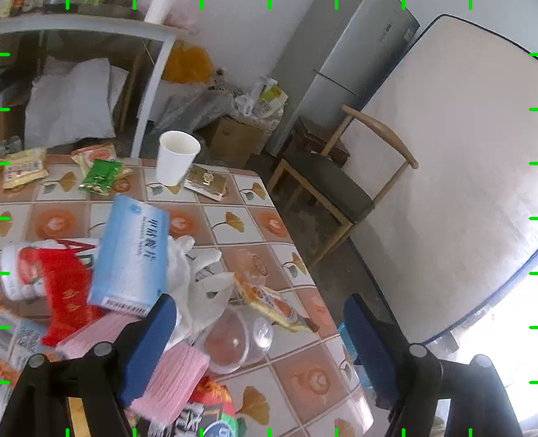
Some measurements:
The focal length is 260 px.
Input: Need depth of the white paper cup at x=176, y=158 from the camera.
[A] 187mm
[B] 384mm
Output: B
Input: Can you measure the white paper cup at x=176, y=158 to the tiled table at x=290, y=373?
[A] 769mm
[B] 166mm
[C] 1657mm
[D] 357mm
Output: D
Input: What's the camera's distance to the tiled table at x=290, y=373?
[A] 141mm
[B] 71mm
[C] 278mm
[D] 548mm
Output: C
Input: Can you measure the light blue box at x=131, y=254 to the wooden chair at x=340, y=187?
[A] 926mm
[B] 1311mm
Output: A
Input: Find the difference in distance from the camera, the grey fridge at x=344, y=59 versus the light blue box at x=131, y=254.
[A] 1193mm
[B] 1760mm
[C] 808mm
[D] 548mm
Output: A
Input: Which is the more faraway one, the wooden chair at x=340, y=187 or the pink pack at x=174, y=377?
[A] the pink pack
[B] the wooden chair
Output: B
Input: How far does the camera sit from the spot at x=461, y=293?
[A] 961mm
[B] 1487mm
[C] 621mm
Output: A
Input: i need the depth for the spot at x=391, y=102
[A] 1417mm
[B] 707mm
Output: A
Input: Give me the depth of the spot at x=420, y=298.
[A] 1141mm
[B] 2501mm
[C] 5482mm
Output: A
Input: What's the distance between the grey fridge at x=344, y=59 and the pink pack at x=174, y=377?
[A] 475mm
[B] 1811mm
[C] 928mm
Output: B
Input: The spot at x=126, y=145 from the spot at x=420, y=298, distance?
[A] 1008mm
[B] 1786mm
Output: B
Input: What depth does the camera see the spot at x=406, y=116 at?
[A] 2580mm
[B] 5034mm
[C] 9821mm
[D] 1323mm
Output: D
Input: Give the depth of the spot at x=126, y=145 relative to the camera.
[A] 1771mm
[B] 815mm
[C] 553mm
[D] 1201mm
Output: D
